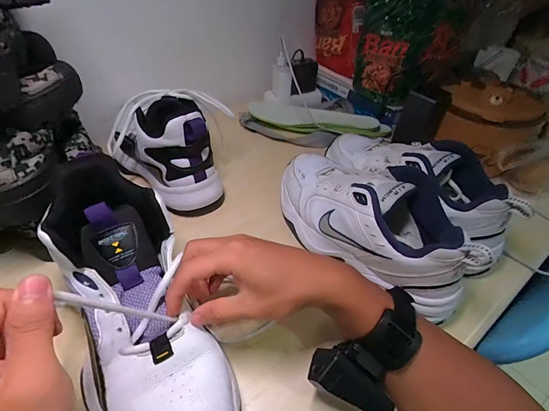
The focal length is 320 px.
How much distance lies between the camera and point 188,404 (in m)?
0.235

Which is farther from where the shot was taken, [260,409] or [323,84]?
[323,84]

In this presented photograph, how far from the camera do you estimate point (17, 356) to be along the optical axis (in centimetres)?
15.7

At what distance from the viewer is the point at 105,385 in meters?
0.249

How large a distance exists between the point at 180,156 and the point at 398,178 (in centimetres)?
26.4

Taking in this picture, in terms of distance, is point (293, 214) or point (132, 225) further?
point (293, 214)

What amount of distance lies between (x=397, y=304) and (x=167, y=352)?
7.52 inches

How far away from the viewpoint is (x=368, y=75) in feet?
2.075

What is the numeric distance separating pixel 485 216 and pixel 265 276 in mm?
255

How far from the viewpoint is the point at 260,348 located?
1.044 ft

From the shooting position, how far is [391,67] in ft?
1.918

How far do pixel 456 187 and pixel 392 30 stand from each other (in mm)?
333

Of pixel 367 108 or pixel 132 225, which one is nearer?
pixel 132 225

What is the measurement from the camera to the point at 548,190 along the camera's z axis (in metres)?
0.528

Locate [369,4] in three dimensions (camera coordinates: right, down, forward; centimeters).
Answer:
(18.0, -38.1, 59.9)

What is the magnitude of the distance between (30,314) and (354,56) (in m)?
0.675

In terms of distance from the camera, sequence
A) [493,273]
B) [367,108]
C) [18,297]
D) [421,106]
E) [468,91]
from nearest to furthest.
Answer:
1. [18,297]
2. [493,273]
3. [421,106]
4. [468,91]
5. [367,108]

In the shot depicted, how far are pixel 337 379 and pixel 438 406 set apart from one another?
0.079 m

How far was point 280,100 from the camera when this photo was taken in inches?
26.62

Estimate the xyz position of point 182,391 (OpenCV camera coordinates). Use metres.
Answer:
(-0.070, 0.141, 0.240)

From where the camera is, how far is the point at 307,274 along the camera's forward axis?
0.815 ft

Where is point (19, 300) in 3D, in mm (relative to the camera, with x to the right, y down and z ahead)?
(-139, 52, 172)

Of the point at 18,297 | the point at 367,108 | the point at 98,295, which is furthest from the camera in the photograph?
the point at 367,108
